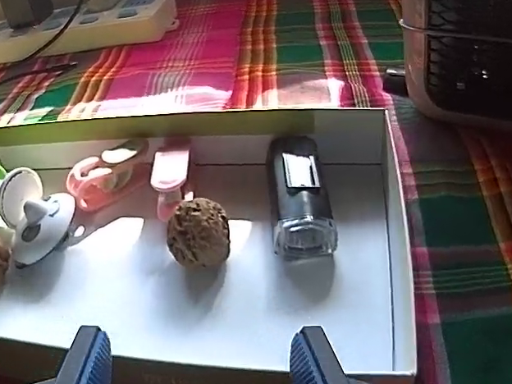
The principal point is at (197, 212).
Can you work out the 3D position of the small heater relative to the camera? Please use x right, y up, z backward and give the numbers in inches. 6.1, 4.1, -8.2
In inches, what is the displacement from the camera's optical center to the black flashlight? Use the axes x right, y up, z backward. 1.8, 0.2, -8.5
